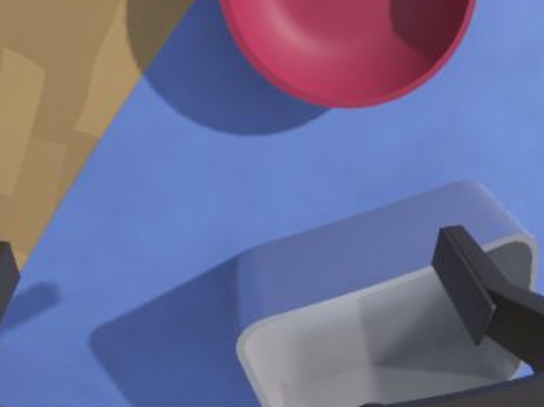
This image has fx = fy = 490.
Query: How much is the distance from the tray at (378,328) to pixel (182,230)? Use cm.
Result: about 11.8cm
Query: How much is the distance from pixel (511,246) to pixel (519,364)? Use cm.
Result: about 6.9cm
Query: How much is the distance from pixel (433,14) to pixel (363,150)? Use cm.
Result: about 6.4cm
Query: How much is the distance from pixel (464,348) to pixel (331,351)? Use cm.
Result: about 7.6cm
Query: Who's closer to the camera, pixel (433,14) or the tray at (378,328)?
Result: pixel (433,14)
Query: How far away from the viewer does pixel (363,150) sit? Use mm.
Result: about 204mm
